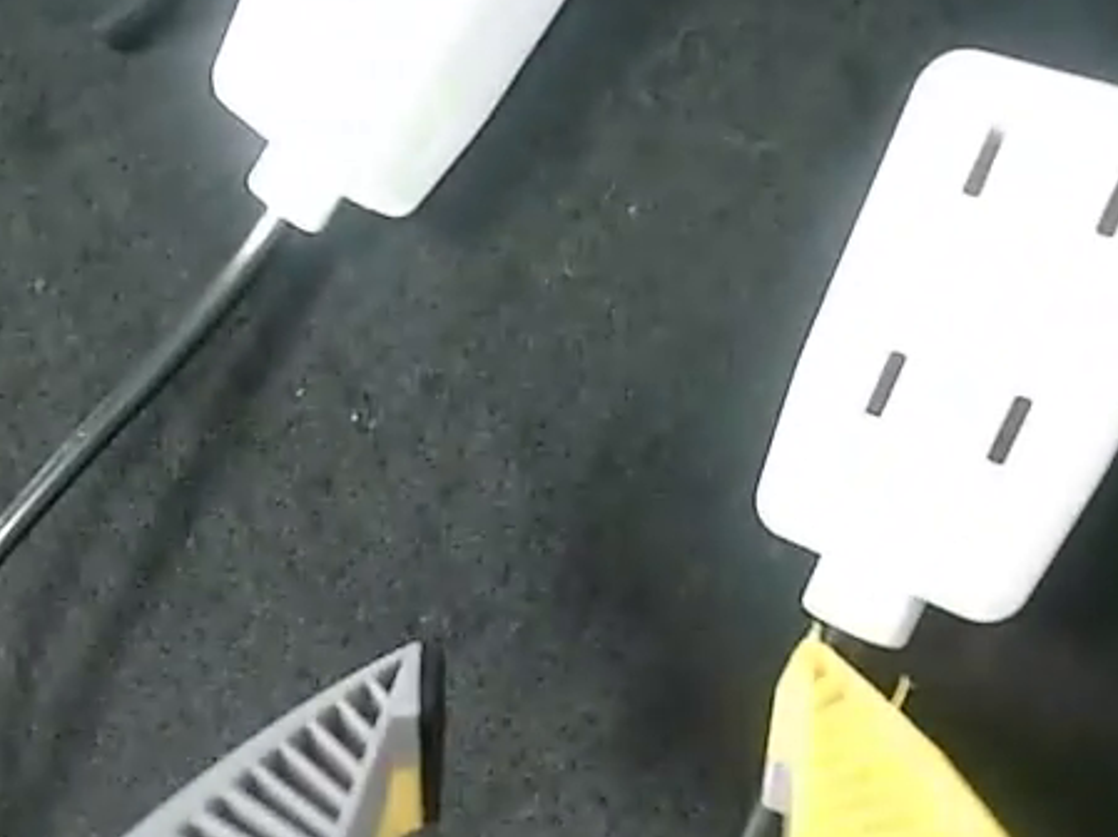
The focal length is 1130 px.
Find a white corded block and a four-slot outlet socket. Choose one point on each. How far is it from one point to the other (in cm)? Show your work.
White corded block: pixel (404, 33), depth ≈ 13.0 cm
Four-slot outlet socket: pixel (1002, 332), depth ≈ 10.5 cm
Offset in the image plane ≈ 6.9 cm
Depth offset = 13.0 - 10.5 = 2.5 cm
Total distance = √(offset in the image plane² + depth offset²) = √(6.9² + 2.5²) = 7.3 cm
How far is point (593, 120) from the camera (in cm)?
14.0
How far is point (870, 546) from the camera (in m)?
0.112
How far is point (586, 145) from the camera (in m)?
0.141
